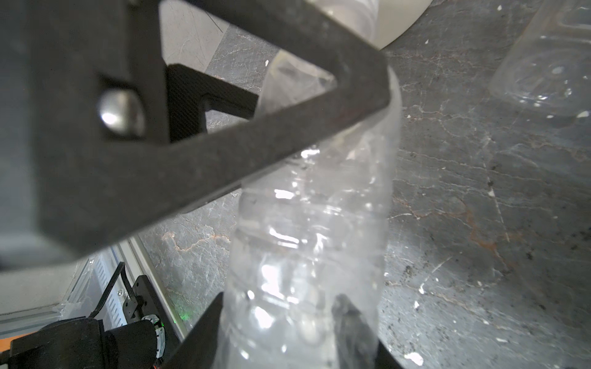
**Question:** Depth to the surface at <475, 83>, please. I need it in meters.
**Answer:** 0.190m

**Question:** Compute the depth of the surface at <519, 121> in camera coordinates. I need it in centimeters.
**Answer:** 17.0cm

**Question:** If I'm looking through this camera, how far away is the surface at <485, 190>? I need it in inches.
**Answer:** 6.7in

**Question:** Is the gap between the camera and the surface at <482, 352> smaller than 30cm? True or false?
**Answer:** true

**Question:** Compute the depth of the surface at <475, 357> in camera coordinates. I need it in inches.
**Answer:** 6.1in

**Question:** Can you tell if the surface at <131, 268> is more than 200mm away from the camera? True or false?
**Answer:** true

